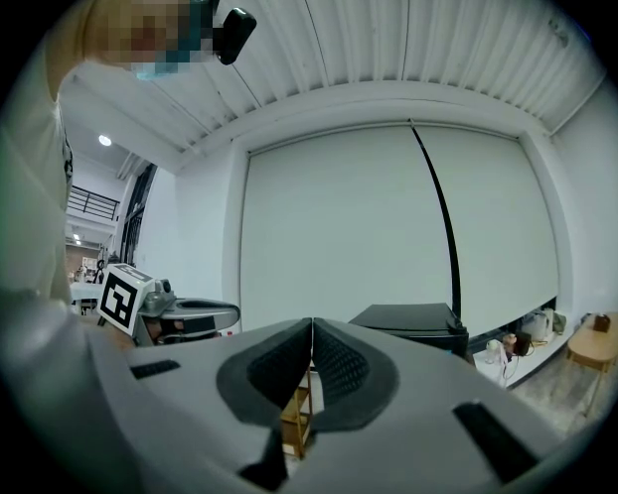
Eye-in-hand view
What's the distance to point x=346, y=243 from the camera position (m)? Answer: I'd estimate 1.092 m.
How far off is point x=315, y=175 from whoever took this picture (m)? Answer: Somewhere near 1.248 m.
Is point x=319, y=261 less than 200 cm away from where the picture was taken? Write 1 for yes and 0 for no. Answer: 1
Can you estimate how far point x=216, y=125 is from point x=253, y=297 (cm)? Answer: roughly 199.6 cm
